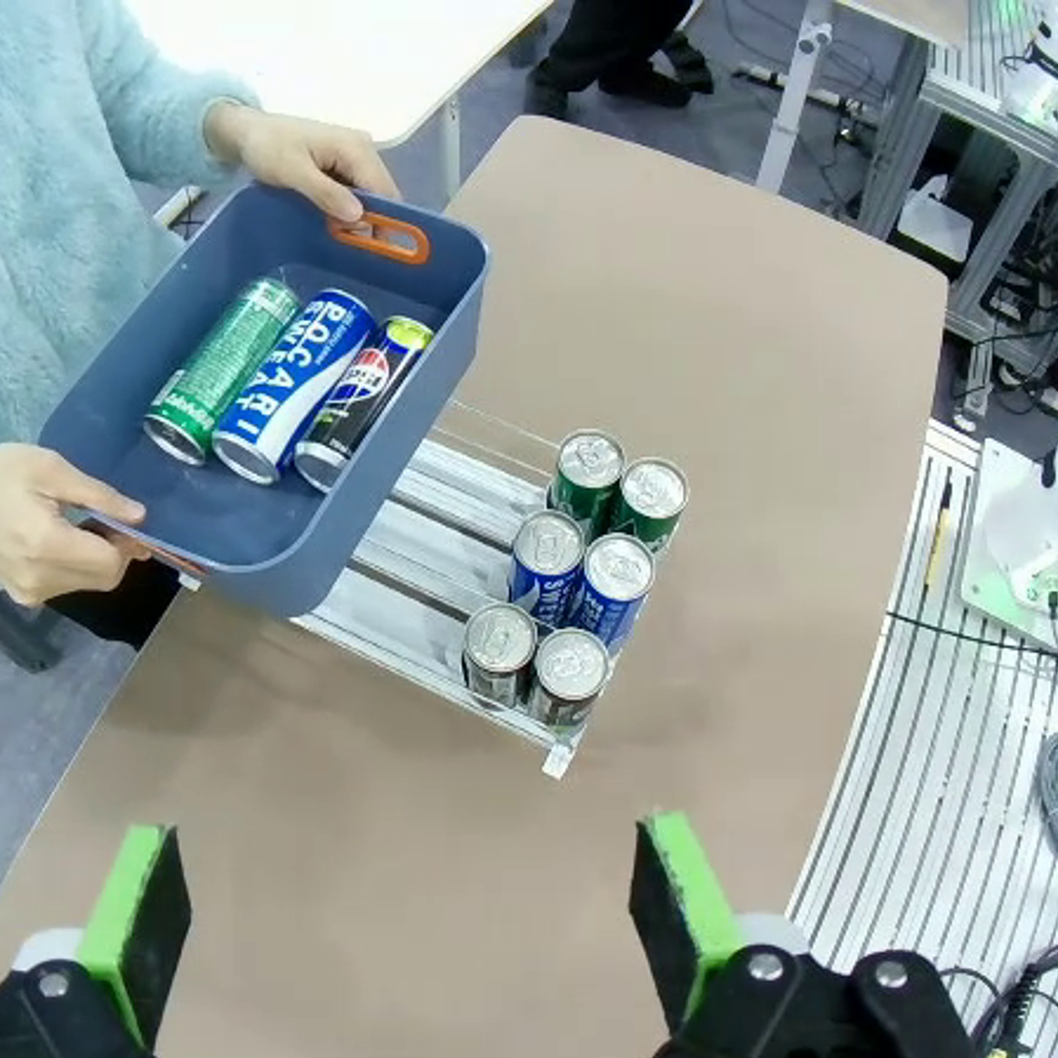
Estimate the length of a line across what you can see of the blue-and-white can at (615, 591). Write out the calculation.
Actual size ~ 4.7 cm
Edge pixels: (583, 576), (643, 604)
Size in the image = sqrt((643 - 583)**2 + (604 - 576)**2) = 66 px
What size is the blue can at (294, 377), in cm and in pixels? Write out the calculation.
Actual size ~ 14.5 cm
Edge pixels: (235, 469), (348, 295)
Size in the image = sqrt((348 - 235)**2 + (469 - 295)**2) = 207 px
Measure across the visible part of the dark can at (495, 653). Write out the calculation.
Actual size ~ 4.6 cm
Edge pixels: (465, 648), (530, 659)
Size in the image = sqrt((530 - 465)**2 + (659 - 648)**2) = 66 px
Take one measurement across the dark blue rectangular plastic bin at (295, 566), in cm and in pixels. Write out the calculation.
Actual size ~ 29.5 cm
Edge pixels: (159, 549), (389, 204)
Size in the image = sqrt((389 - 159)**2 + (549 - 204)**2) = 415 px
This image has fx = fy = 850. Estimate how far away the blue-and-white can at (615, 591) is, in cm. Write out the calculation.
Depth = focal length * actual size / size in the image = 850 * 4.7 / 66 = 60.5 cm
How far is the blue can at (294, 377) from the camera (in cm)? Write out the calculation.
Depth = focal length * actual size / size in the image = 850 * 14.5 / 207 = 59.5 cm
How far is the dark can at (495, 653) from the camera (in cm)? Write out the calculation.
Depth = focal length * actual size / size in the image = 850 * 4.6 / 66 = 59.2 cm
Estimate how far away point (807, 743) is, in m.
0.663
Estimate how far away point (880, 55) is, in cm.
249.3
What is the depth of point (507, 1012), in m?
0.597
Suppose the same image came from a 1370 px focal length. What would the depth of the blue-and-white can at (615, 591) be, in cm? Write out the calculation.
Depth = focal length * actual size / size in the image = 1370 * 4.7 / 66 = 97.6 cm
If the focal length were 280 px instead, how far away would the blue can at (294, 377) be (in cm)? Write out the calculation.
Depth = focal length * actual size / size in the image = 280 * 14.5 / 207 = 19.6 cm
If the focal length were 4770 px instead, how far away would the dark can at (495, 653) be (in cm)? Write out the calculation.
Depth = focal length * actual size / size in the image = 4770 * 4.6 / 66 = 332.5 cm
